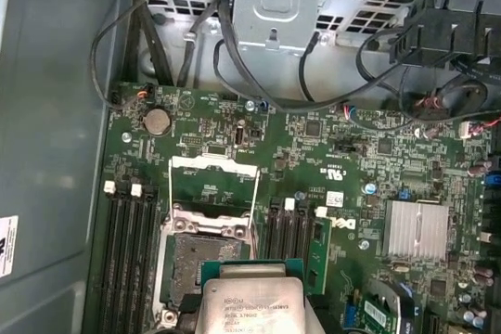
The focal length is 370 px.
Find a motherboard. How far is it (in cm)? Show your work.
Location: (213, 175)
Edges: (97, 211), (479, 242)
Apparent size = √((479 − 97)² + (242 − 211)²) = 383 px
True size ≈ 30.1 cm
Distance from the camera = focal length × true size / apparent size = 370 × 30.1 / 383 = 29.1 cm
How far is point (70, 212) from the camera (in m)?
0.250
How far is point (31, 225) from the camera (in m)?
0.203
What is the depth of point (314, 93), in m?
0.306
